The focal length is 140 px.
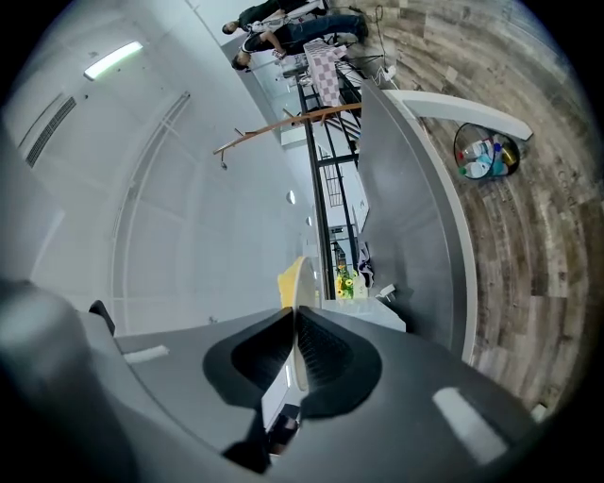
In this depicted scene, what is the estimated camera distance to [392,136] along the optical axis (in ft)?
0.650

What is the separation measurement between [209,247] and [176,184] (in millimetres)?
1498

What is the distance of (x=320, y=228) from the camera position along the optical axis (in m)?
1.094

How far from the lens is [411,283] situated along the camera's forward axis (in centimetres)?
21.6

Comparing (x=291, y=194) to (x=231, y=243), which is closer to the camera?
(x=231, y=243)

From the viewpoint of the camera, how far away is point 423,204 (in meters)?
0.161

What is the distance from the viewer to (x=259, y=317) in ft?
0.288

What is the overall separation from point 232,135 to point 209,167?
3.906ft

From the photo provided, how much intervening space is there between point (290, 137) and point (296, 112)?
85.2 centimetres

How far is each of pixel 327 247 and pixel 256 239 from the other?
149.73 inches

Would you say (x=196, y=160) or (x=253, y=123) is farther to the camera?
(x=253, y=123)

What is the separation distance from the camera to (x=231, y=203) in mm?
3688

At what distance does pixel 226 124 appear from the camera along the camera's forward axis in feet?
9.589

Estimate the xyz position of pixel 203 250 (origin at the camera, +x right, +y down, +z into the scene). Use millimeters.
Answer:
(-2008, 237, 2704)

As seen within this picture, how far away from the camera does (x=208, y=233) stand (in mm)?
2881

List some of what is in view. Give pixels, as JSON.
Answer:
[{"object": "plate", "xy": [300, 282]}]

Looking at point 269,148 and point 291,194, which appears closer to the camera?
point 269,148

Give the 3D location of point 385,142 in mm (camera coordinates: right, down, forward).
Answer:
(178, -197, 232)
